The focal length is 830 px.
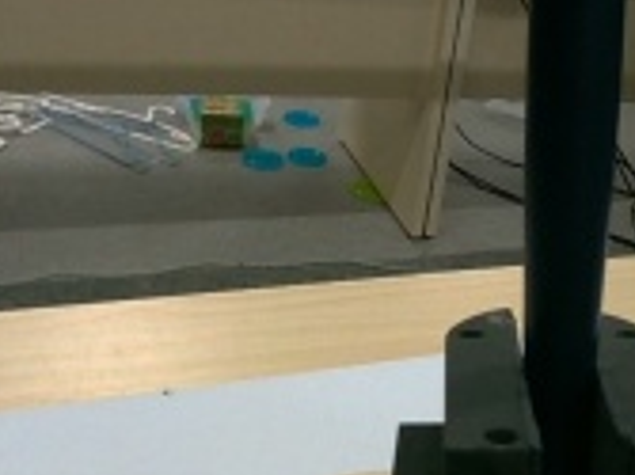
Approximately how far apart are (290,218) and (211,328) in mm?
1535

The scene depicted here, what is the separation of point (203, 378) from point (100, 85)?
1.282m

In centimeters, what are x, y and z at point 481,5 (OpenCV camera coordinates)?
(32.1, -44.8, 162.0)

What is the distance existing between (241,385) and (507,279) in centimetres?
19.4

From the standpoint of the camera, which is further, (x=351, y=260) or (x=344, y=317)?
(x=351, y=260)

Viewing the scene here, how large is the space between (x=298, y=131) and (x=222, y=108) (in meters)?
0.267

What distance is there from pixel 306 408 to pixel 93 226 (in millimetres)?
1578

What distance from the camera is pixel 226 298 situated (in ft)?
1.454

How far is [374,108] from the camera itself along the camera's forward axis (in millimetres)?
2016

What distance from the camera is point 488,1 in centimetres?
161.8

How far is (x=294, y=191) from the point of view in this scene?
6.785ft

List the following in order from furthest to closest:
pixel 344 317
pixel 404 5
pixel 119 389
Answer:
pixel 404 5, pixel 344 317, pixel 119 389

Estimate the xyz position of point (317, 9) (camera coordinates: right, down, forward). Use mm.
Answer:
(10, -411, 1578)

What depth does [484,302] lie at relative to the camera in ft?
1.482

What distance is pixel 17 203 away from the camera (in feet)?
6.265

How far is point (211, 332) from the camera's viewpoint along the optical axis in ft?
1.358

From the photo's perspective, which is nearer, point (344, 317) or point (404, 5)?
point (344, 317)

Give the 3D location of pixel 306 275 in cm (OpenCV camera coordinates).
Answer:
(-1.6, 8.1, 173.6)

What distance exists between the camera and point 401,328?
42.5cm

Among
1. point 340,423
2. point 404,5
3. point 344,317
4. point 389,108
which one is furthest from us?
point 389,108

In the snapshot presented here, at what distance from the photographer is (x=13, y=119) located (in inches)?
90.50

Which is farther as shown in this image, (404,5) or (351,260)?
(351,260)
